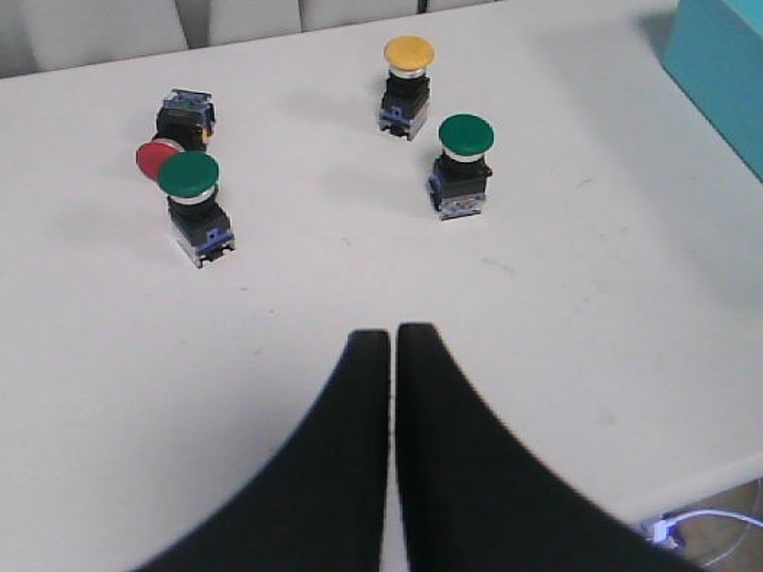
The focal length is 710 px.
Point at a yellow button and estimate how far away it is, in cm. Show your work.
Position in the image: (409, 54)
Edges: (384, 53), (433, 53)
Size in the image = 433 − 384 = 49 px
Actual size ≈ 3.7 cm
Depth = focal length × actual size ÷ size in the image = 710 × 3.7 ÷ 49 = 53.6 cm
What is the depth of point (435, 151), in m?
0.572
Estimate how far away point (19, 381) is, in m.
0.425
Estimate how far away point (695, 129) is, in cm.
60.3
